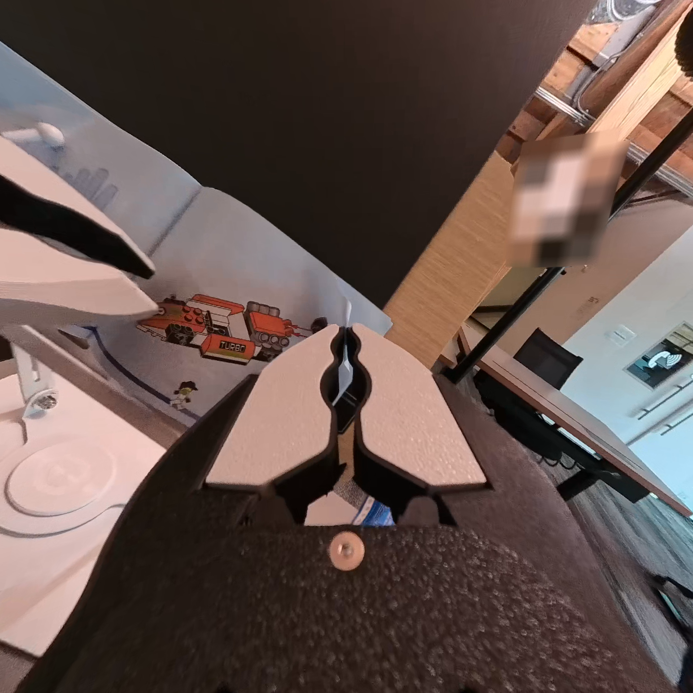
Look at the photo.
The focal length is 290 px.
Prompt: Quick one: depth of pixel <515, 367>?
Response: 172.4 cm or so.

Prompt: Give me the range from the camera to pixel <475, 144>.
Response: 15.8 cm.

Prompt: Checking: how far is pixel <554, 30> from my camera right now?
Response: The camera is 16.1 cm from pixel <554, 30>.

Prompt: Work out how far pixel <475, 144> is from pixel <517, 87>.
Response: 3.9 cm or so.

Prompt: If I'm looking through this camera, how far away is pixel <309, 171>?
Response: Maybe 15.8 cm.

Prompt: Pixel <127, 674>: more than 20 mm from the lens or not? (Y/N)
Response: Y

